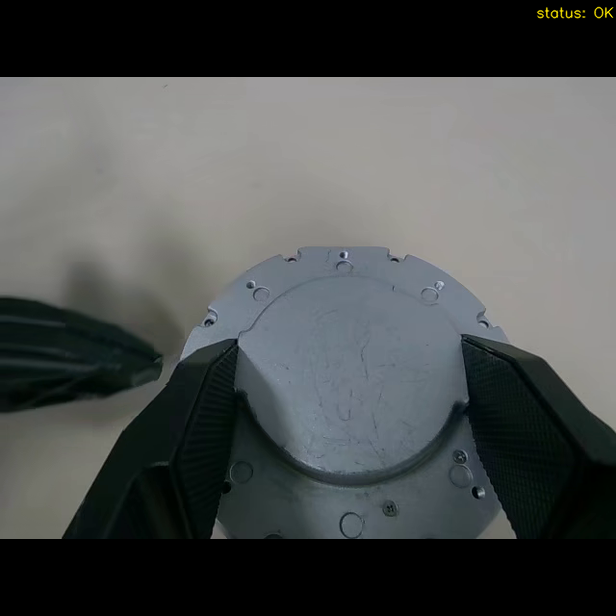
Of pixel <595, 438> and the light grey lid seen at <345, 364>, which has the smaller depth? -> pixel <595, 438>
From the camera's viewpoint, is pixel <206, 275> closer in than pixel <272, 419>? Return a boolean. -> False
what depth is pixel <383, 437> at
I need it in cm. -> 8.4
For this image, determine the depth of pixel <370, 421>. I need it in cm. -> 8.5
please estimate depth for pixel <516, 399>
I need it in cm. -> 7.1
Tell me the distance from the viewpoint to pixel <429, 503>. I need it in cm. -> 8.0
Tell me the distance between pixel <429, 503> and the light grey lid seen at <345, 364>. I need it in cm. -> 3.4
